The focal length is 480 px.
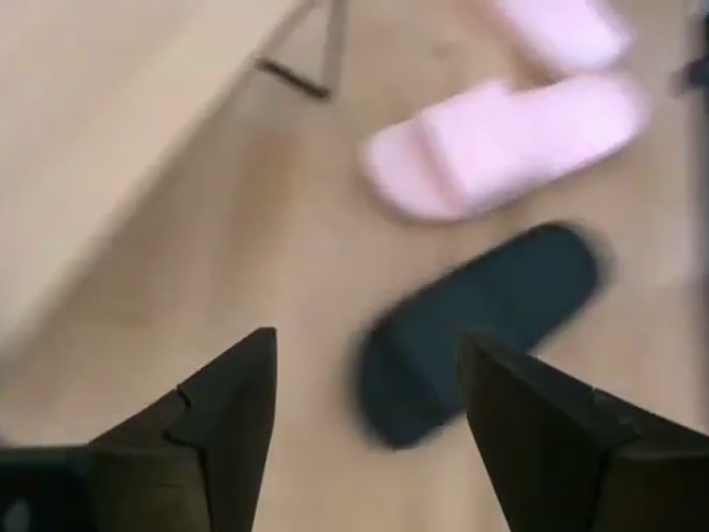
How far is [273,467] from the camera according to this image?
35.2 cm

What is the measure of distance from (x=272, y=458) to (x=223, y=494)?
1.019 feet

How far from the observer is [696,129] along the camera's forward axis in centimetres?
48.5

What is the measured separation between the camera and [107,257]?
38.0cm

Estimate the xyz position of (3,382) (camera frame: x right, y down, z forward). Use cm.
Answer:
(-26.6, 8.8, 34.4)

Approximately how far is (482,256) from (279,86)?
0.785ft

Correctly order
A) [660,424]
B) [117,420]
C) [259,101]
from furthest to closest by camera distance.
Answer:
1. [259,101]
2. [117,420]
3. [660,424]

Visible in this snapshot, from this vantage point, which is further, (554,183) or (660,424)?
(554,183)

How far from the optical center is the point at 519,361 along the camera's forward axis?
0.290 feet

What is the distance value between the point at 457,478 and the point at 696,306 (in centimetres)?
26.0

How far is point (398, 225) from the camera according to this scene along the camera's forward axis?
16.42 inches

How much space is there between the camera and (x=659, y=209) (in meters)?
0.451

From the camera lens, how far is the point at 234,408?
70 mm

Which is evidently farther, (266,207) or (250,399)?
(266,207)

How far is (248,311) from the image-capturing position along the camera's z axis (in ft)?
1.253

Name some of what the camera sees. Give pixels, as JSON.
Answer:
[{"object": "black slide", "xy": [491, 293]}]

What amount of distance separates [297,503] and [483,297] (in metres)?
0.210

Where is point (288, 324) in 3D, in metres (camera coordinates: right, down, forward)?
(-0.053, 0.047, 0.382)
